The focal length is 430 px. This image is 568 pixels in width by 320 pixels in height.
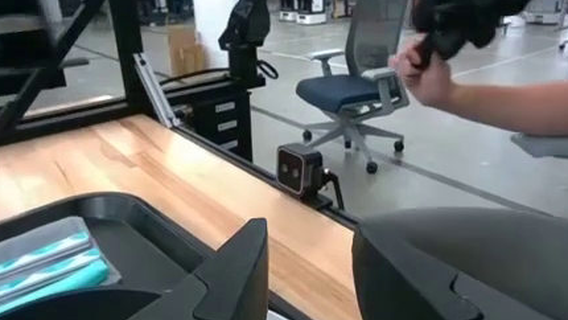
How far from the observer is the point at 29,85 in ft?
2.37

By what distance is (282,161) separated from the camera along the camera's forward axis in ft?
1.58

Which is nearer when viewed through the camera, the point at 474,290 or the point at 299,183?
the point at 474,290

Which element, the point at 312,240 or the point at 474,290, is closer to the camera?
the point at 474,290

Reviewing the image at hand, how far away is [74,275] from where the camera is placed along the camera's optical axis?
12.91 inches

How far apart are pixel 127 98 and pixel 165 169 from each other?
32.4cm

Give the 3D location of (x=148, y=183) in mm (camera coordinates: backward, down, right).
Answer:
(-554, 30, -177)

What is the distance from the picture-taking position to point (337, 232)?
0.43 m

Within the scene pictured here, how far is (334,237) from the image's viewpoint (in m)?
0.42

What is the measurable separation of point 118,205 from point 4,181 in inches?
9.48

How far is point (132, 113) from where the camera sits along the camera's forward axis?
2.739ft

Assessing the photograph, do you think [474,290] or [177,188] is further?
[177,188]

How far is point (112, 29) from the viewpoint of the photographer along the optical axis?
78.7cm

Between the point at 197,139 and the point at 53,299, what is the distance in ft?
1.37

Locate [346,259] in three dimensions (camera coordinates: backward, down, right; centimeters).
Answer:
(-38.4, 8.9, 5.6)

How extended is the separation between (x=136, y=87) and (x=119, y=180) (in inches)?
12.46

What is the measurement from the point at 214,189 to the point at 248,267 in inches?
18.05

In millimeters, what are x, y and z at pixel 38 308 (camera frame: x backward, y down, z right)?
(-296, 106, -174)

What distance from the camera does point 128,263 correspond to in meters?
0.39

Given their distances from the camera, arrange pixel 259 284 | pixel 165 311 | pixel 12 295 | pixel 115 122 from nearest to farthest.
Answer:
pixel 165 311 < pixel 259 284 < pixel 12 295 < pixel 115 122

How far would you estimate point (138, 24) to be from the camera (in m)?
0.79

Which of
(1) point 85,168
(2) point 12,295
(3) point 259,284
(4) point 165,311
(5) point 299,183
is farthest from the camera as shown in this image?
(1) point 85,168

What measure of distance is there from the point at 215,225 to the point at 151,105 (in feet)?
1.51
